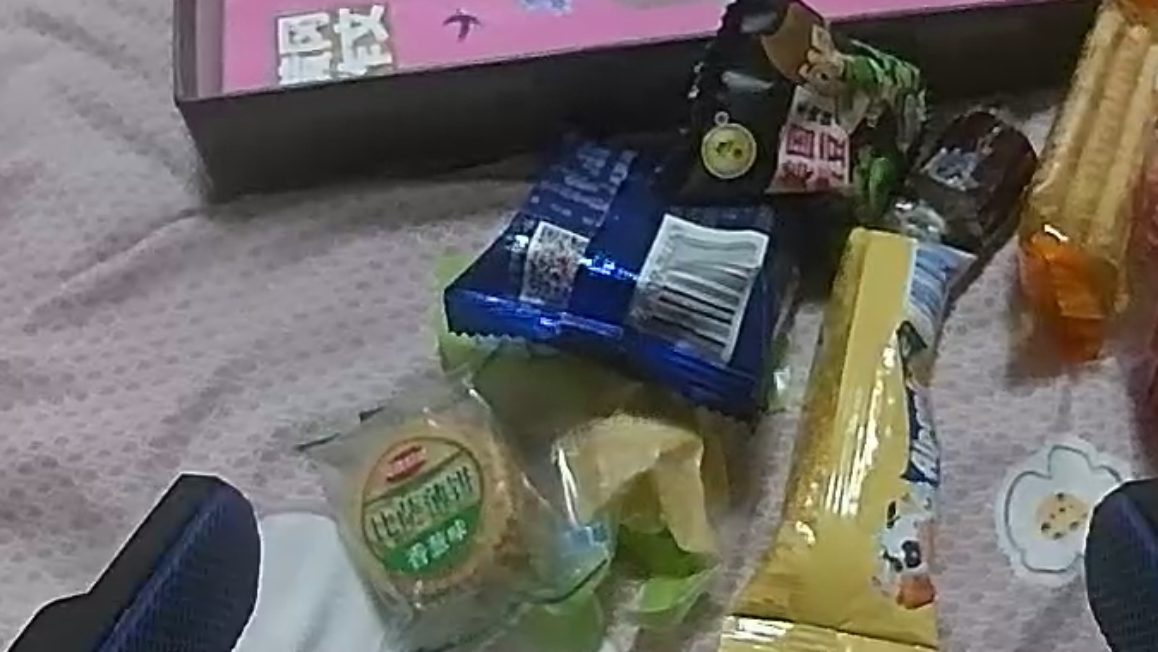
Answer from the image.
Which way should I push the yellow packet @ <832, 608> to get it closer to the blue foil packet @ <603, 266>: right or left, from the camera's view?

Left

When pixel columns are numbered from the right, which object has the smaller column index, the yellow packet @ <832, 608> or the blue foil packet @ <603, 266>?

The yellow packet

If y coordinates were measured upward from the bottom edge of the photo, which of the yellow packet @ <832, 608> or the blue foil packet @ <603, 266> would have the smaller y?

The yellow packet

